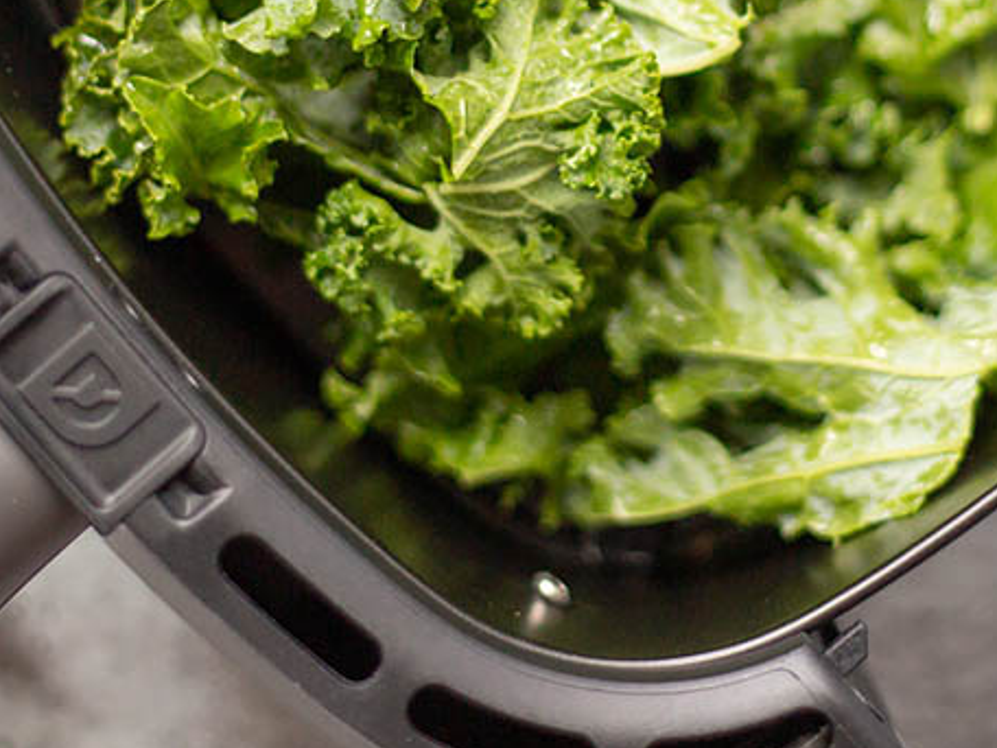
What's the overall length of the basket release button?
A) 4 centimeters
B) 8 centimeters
A
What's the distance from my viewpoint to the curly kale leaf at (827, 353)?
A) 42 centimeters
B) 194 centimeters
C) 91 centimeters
A
